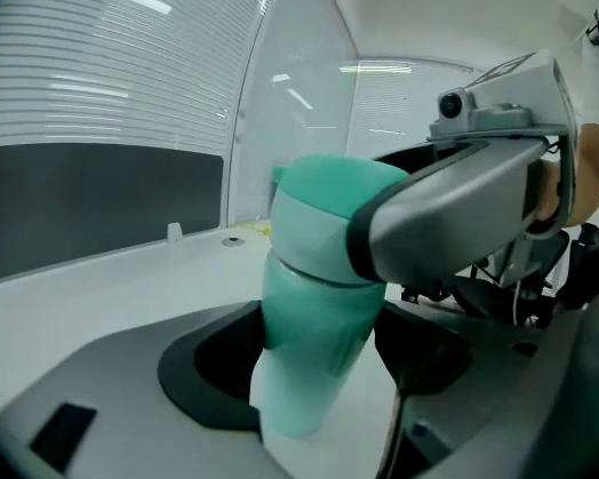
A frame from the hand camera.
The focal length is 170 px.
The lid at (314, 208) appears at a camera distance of 49 mm.
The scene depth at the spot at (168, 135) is 354 mm.
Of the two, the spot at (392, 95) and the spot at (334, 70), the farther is the spot at (392, 95).
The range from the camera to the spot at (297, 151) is 870 mm.
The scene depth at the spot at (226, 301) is 291 mm.
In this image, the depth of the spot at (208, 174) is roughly 473 mm.
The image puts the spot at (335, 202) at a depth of 47 mm.
